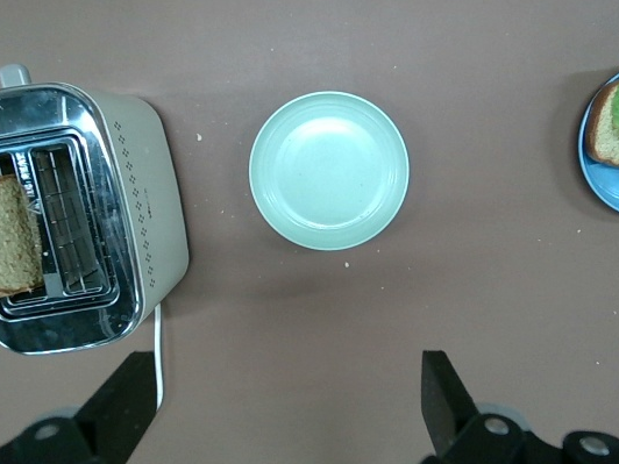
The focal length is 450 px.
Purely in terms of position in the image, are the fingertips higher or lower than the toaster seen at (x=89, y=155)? The fingertips are lower in the image.
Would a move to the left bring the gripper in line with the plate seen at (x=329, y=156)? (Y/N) N
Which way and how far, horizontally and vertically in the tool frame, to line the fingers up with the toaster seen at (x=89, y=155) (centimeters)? You'd move 19.5 centimeters to the left and 7.2 centimeters up.
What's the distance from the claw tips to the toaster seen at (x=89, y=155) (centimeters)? I estimate 31.9 centimeters.
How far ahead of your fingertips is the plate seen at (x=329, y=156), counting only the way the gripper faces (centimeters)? Estimated 42.0 centimeters.
